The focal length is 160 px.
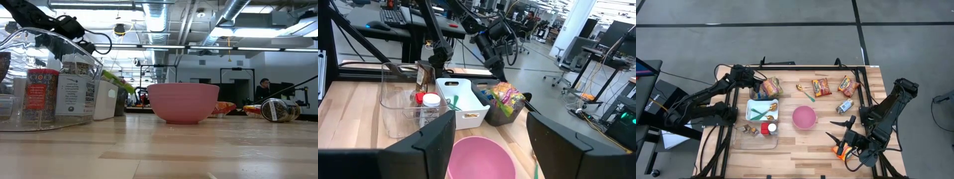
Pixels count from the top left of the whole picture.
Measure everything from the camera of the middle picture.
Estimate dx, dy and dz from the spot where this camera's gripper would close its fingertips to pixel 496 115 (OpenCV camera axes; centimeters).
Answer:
(5.4, 6.6, 44.2)

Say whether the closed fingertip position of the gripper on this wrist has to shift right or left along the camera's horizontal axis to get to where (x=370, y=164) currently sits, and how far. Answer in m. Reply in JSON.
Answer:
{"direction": "left", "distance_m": 0.034}

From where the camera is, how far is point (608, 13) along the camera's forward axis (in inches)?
162.66

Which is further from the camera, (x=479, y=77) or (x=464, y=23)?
(x=479, y=77)

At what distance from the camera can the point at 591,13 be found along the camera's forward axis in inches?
171.32

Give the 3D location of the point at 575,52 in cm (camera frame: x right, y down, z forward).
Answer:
(200.6, -77.8, 327.4)

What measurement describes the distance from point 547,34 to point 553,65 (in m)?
1.089

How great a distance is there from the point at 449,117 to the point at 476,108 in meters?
0.491

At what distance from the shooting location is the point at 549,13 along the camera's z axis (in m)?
5.167

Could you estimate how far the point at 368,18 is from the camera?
1070 millimetres

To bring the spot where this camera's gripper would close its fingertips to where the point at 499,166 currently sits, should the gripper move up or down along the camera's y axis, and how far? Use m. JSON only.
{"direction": "down", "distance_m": 0.161}

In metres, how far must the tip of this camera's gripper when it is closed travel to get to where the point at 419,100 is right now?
0.370

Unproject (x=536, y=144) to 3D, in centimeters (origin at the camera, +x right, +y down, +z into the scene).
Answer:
(3.4, 3.0, 9.1)

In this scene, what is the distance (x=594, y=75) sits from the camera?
10.641ft

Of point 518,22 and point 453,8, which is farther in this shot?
point 518,22

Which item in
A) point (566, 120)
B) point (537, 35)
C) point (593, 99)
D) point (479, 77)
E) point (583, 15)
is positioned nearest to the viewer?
point (479, 77)

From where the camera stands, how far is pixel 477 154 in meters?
0.397

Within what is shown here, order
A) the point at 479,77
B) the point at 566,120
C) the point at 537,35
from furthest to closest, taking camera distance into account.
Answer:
1. the point at 537,35
2. the point at 566,120
3. the point at 479,77

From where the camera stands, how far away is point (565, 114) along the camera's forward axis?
8.653 feet

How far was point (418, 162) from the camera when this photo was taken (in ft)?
0.177

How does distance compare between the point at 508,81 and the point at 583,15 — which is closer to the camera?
the point at 508,81

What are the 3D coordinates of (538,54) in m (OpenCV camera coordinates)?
(2.085, -1.224, 5.458)

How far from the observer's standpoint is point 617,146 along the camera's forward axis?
2.278 meters

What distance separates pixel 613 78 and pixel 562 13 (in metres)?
2.940

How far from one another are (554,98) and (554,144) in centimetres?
333.2

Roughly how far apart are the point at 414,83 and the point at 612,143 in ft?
9.343

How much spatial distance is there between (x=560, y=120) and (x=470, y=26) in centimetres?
234.8
